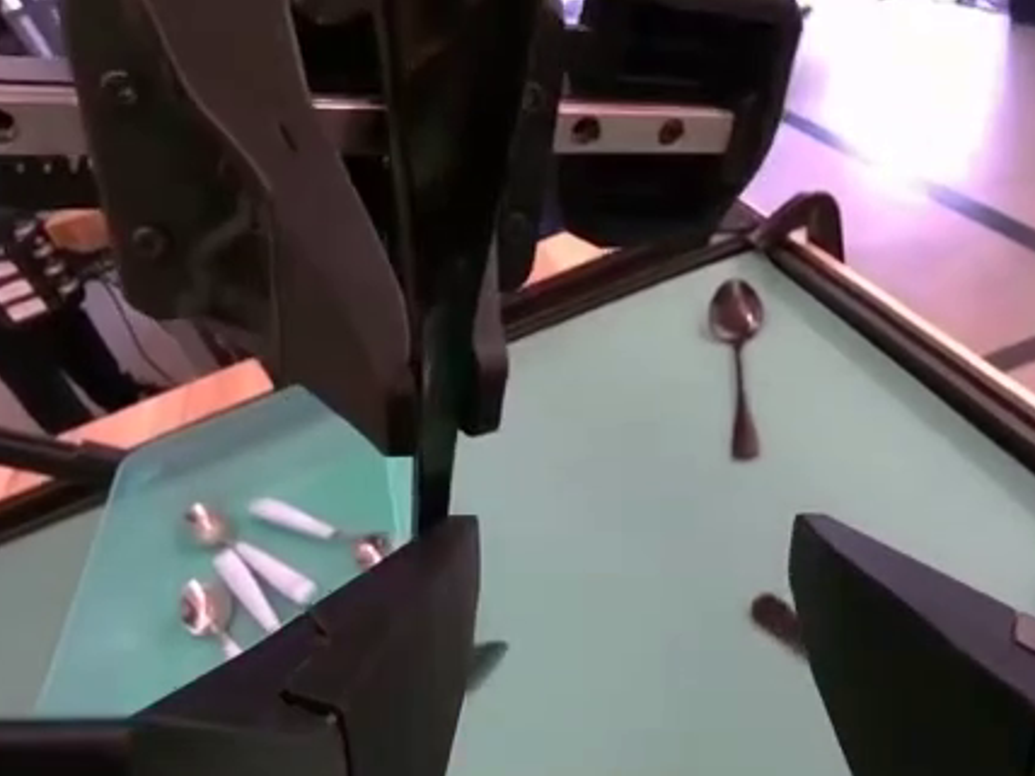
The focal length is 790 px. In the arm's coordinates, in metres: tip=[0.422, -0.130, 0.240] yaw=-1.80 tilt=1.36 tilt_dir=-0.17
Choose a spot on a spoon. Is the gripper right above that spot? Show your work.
Spoon: pixel (443, 308)
Spot straight below the gripper: below the image
Offset right in the image ≈ -0.017 m
Offset up in the image ≈ 0.008 m
Image right, in the arm's axes = (cos(yaw), sin(yaw)) = (cos(-1.80), sin(-1.80)) = (-0.227, -0.974)
Image up, in the arm's axes = (-sin(yaw), cos(yaw)) = (0.974, -0.227)
Move = offset right × image right + offset up × image up = -0.017 × (-0.227, -0.974) + 0.008 × (0.974, -0.227) = (0.012, 0.015) m
New position = tip + move = (0.422, -0.130) + (0.012, 0.015) = (0.434, -0.115) m
Distance to move = √(0.012² + 0.015²) = 0.019 m
Lined up (within 0.02 m)? 0.019 < 0.02, so yes
